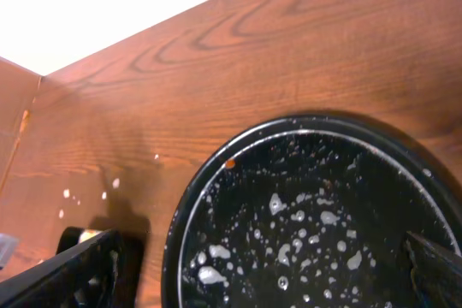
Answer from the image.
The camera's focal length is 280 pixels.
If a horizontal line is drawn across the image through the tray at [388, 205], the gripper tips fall below it.
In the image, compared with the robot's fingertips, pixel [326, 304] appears lower.
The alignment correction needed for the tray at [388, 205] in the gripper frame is 5.2 inches right and 3.6 inches down.
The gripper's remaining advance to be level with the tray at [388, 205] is 6.3 inches.
